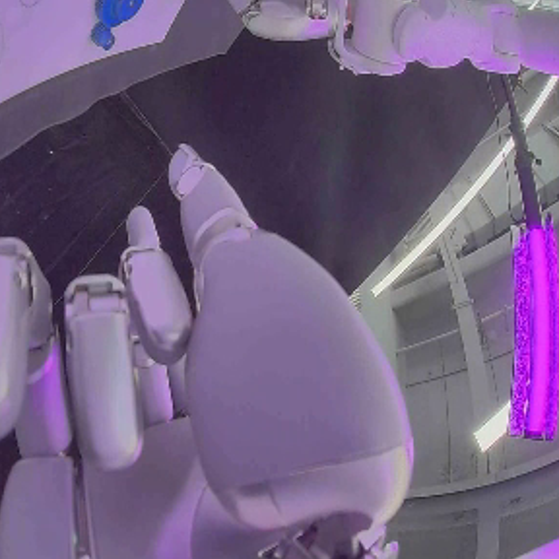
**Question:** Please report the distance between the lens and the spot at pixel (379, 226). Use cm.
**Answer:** Roughly 128.2 cm

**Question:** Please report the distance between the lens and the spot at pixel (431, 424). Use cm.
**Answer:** Roughly 254.5 cm

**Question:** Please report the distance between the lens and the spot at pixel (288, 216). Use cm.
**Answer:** Roughly 120.1 cm

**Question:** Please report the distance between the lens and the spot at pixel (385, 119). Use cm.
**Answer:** Roughly 99.1 cm

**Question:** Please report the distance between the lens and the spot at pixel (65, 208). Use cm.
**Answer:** Roughly 60.5 cm

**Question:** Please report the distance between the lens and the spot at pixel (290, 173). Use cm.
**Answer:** Roughly 108.3 cm

